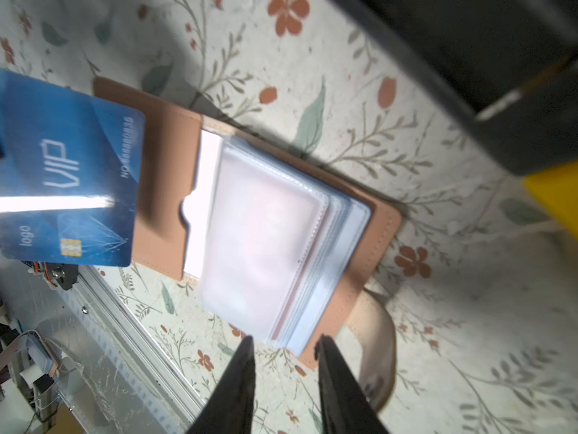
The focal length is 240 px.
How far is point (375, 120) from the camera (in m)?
0.091
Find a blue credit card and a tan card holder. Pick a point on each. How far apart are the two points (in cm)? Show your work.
Blue credit card: at (63, 179), depth ~ 10.7 cm
Tan card holder: at (174, 125), depth ~ 11.9 cm
Difference in the image plane ~ 5.1 cm
Depth difference = 11.9 - 10.7 = 1.2 cm
Distance = sqrt(difference in the image plane**2 + depth difference**2) = sqrt(5.1**2 + 1.2**2) = 5.2 cm
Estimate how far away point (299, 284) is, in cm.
12.0
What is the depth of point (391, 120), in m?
0.088
